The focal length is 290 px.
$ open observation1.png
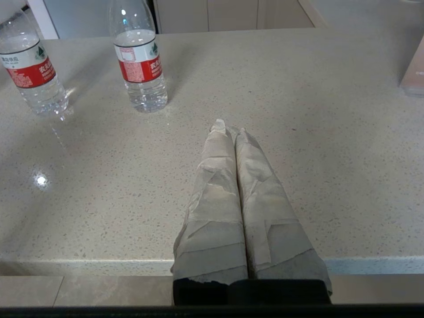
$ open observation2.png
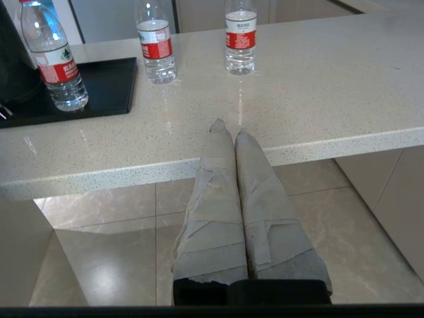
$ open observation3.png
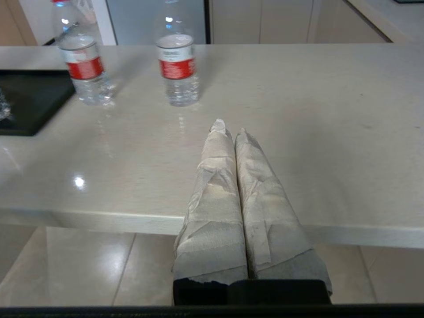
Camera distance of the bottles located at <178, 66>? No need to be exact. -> 0.49 m
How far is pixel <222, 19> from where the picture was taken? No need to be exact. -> 1.88 m
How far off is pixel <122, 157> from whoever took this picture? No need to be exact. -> 0.44 m
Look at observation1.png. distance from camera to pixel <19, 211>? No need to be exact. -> 0.34 m
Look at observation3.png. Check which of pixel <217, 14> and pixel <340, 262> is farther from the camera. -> pixel <217, 14>
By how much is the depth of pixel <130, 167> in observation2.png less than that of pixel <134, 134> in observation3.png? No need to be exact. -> 0.06 m
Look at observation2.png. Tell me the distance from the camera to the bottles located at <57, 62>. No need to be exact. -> 0.49 m
